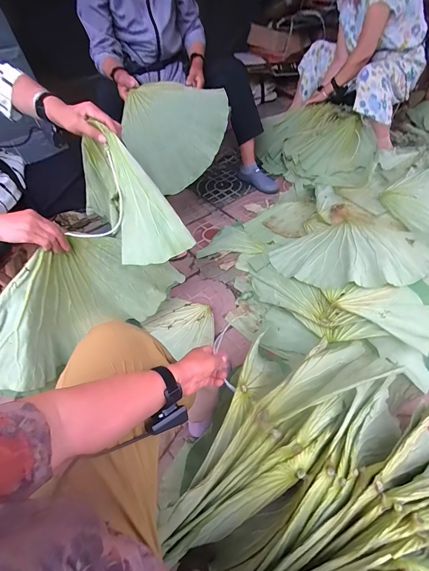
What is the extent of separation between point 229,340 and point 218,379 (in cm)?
42.3

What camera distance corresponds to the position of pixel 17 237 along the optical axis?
2.227ft

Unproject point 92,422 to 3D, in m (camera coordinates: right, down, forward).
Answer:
(-0.154, 0.177, 0.366)

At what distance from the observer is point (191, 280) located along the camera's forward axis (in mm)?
1233

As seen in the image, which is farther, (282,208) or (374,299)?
(282,208)

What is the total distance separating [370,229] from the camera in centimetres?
103.7

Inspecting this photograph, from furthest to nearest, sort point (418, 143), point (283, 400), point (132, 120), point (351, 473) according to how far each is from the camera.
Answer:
point (418, 143), point (132, 120), point (283, 400), point (351, 473)

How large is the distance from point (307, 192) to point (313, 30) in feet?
4.845

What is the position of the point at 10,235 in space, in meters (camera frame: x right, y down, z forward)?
(-0.434, -0.101, 0.674)

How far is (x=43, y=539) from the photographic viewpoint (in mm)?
230

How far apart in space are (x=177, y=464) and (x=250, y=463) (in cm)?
30.5

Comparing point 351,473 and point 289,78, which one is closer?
point 351,473

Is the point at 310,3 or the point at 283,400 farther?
the point at 310,3

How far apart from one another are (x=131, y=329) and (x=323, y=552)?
529mm

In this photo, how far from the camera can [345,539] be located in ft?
1.484

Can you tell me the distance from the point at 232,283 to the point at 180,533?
0.823 meters

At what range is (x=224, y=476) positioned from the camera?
54.2cm

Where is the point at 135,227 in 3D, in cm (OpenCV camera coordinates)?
(-18.7, -13.4, 73.6)

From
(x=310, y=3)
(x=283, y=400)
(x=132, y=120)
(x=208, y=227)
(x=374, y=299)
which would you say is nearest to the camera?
(x=283, y=400)

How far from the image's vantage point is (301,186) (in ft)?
5.045

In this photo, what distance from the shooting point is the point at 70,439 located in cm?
34.7

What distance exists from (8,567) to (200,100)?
4.589ft

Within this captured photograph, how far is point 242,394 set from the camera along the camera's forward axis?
23.26 inches
